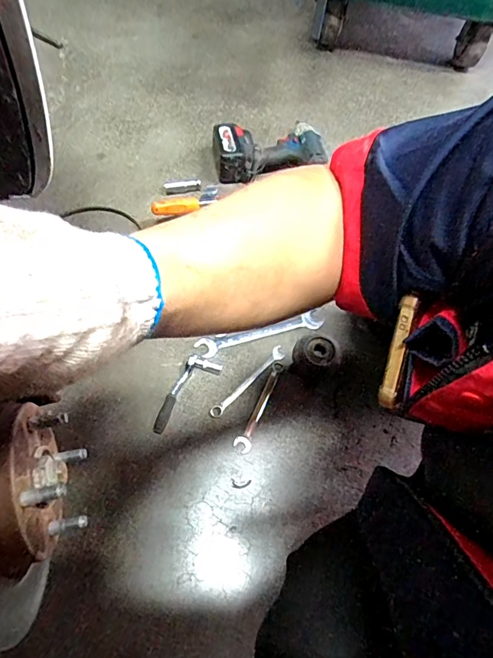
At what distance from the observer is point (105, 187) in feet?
3.228

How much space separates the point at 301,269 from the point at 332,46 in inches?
44.62

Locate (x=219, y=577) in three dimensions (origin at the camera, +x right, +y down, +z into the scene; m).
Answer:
(-0.042, 0.377, 0.674)

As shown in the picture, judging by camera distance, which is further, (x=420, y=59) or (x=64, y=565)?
(x=420, y=59)

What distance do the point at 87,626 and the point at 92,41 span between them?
1.358m

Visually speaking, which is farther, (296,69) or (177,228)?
(296,69)

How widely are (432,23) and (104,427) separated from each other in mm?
1238

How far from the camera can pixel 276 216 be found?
28.3 centimetres

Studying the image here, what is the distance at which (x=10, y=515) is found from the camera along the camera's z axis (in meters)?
0.337

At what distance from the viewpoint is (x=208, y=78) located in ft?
3.761

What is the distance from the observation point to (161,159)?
1019 millimetres

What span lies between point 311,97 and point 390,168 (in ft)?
3.263

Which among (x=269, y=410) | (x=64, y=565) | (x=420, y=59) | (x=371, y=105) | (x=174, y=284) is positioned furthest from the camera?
(x=420, y=59)

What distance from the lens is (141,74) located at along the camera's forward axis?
116.4 cm

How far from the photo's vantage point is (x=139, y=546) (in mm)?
680

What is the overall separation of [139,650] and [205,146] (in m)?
0.978

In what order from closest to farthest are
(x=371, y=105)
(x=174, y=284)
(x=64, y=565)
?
(x=174, y=284) → (x=64, y=565) → (x=371, y=105)

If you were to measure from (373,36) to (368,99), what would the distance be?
9.22 inches

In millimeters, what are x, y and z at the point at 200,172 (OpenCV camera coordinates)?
(-106, -356, 1001)

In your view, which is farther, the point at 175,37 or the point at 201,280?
the point at 175,37

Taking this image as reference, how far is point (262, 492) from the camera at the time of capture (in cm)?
72.7

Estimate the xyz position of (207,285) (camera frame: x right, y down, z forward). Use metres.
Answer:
(-0.022, -0.024, 0.242)

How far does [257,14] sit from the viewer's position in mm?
1232
